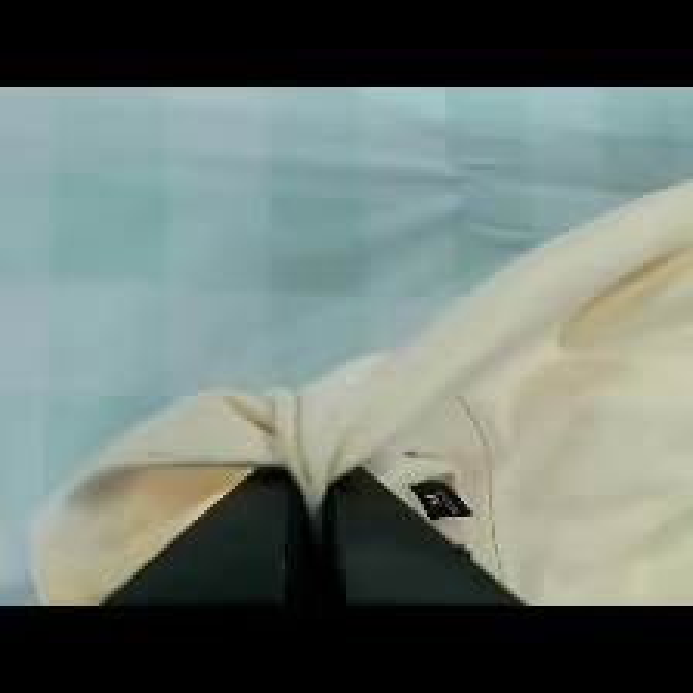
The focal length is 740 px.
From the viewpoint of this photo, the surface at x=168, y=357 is 0.26 m away.
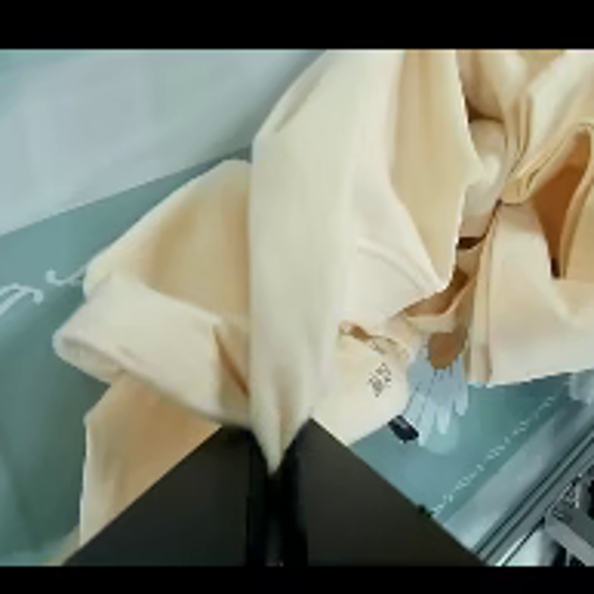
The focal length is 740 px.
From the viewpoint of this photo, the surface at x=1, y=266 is 0.20 m away.
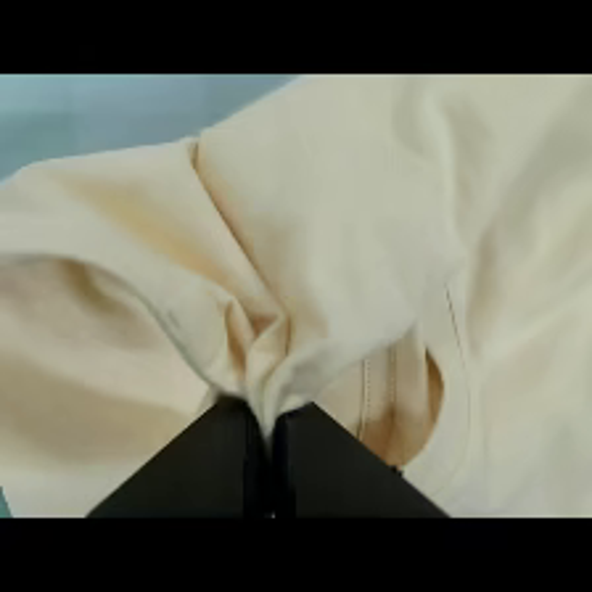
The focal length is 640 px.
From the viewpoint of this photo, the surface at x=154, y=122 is 0.19 m away.
